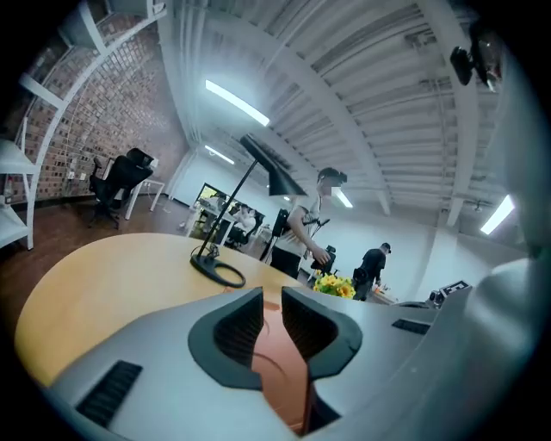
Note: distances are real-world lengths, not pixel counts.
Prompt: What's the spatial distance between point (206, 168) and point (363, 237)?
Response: 574.7 centimeters

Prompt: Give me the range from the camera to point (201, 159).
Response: 435.6 centimeters

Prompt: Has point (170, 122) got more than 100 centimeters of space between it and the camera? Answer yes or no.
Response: yes

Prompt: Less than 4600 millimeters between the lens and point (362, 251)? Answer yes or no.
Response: yes

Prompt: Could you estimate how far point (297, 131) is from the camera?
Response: 233.7 centimeters

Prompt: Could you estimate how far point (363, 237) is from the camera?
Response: 317.5 centimeters

